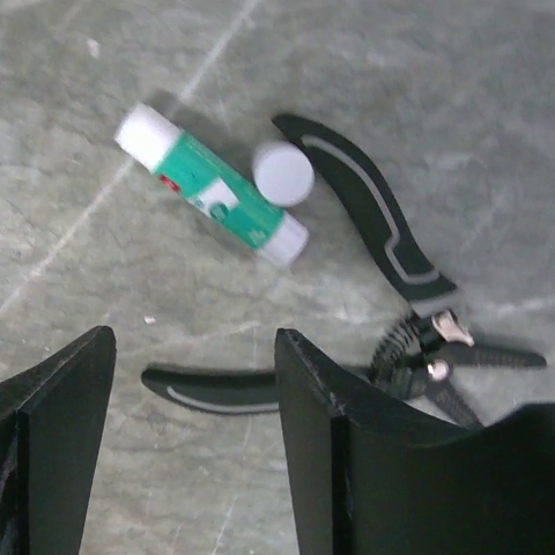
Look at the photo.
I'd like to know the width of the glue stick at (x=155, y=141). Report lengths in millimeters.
19 mm
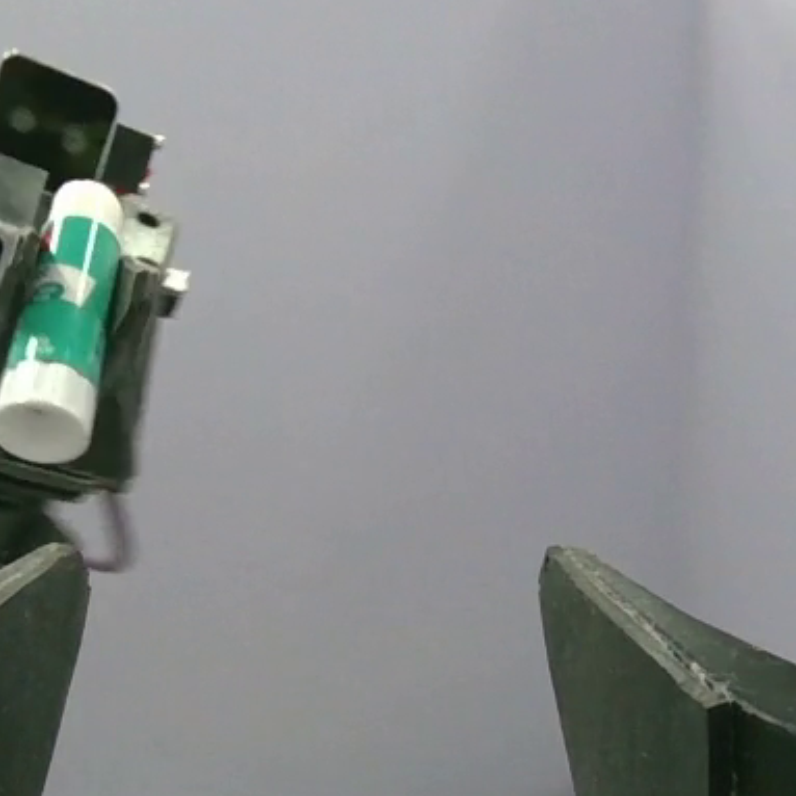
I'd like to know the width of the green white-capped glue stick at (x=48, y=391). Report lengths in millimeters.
17 mm
